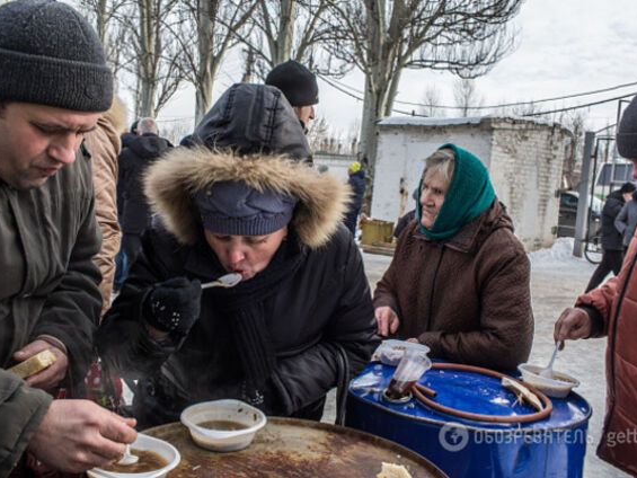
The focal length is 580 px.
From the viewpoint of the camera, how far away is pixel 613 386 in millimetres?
2187

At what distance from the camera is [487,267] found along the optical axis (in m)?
2.40

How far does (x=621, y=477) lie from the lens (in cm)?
324

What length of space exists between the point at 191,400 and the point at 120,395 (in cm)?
37

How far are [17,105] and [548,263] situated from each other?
12737mm

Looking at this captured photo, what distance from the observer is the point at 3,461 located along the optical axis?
3.59 ft

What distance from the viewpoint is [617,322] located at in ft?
7.12

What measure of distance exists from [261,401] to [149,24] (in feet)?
54.1

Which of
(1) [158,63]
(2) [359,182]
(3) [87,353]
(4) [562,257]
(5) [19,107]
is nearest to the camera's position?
(5) [19,107]

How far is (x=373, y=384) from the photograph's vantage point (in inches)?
82.5

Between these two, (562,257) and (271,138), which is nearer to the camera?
(271,138)

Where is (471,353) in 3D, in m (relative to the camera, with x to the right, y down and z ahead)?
(0.63, 0.47, 2.35)

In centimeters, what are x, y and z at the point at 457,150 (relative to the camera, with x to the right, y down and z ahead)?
(65, -41, 268)

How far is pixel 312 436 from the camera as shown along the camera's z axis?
1660 mm

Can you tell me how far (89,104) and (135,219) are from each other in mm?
4567

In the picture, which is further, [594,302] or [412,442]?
[594,302]

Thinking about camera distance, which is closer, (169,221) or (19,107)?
(19,107)

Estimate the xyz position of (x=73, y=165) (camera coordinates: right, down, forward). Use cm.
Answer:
(-70, -21, 165)

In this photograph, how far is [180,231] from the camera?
1.81m

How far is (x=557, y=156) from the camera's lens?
1390 centimetres

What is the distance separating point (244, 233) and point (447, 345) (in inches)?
45.4

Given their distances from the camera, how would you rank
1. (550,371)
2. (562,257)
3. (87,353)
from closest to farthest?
(87,353) → (550,371) → (562,257)

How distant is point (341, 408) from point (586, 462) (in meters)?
2.22
